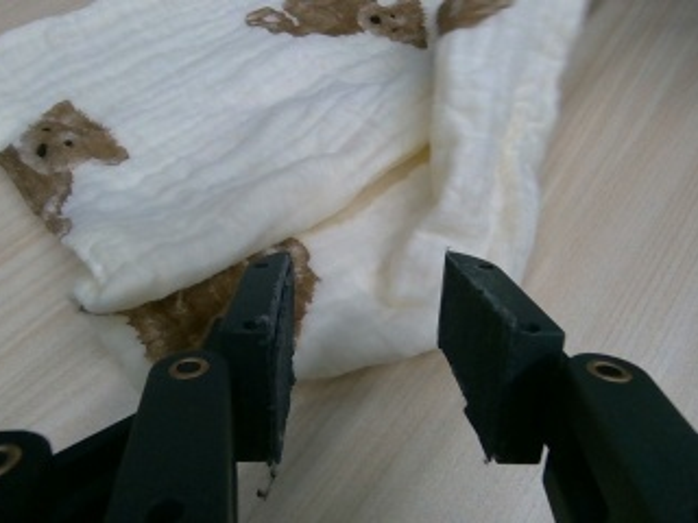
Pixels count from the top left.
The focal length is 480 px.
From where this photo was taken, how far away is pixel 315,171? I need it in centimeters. 17.2 cm or so.
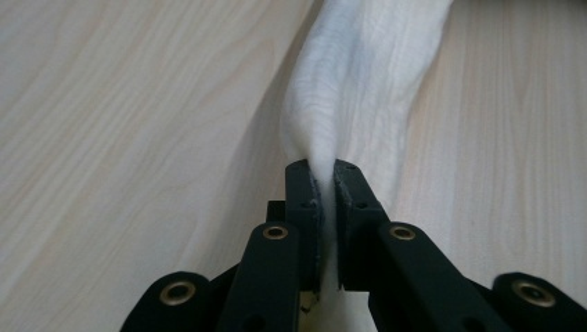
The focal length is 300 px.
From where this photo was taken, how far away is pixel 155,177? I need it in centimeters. 15.4 cm or so.
